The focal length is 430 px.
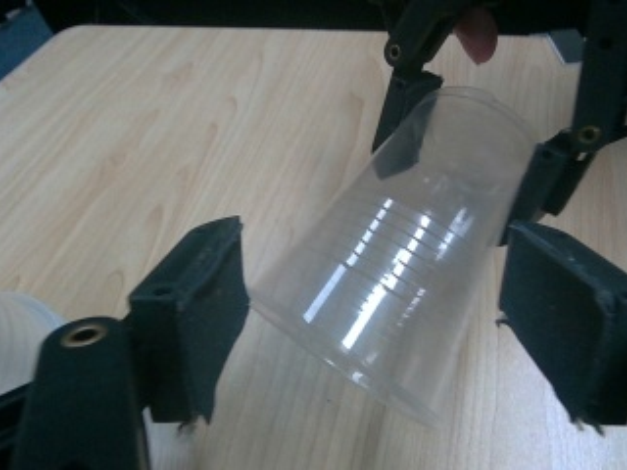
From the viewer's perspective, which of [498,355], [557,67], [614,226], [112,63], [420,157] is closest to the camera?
[420,157]

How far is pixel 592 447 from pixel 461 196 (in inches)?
4.81

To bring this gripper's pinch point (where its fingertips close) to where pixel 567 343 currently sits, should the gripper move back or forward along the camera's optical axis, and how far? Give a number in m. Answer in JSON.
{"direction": "back", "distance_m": 0.036}

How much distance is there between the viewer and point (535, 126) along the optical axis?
0.894 ft

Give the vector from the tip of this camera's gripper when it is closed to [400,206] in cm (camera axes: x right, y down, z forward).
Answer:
(1.0, -1.6, 1.1)

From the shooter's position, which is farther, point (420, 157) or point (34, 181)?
point (34, 181)

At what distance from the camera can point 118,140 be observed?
1.103ft

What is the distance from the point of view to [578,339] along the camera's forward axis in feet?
0.240

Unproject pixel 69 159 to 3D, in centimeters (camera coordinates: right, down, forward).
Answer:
(-18.5, -5.7, 33.1)

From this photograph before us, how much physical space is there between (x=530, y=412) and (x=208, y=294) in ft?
0.517

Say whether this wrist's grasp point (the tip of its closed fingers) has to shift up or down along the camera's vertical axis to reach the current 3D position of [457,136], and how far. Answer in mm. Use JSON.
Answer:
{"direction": "up", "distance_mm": 39}

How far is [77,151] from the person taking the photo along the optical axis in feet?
1.100

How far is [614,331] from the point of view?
6.6cm

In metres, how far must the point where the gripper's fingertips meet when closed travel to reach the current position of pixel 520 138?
0.065

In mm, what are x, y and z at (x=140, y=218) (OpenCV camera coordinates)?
(-111, -11, 280)

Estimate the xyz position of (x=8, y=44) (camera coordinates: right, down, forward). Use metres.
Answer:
(-1.322, -0.831, 1.908)

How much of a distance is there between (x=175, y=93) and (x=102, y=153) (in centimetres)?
8.1

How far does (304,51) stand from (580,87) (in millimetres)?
299

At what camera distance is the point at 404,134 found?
14.0cm

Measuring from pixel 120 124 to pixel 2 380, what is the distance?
28.3 cm

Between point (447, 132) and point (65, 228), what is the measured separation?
10.14 inches

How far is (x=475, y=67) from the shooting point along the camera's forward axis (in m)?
0.321

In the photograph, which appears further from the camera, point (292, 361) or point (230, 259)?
point (292, 361)

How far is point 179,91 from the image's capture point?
0.365m

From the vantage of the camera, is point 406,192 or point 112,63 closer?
point 406,192

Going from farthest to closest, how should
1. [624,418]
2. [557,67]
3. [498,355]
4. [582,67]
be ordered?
[557,67], [498,355], [582,67], [624,418]

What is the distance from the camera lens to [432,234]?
12.1 cm
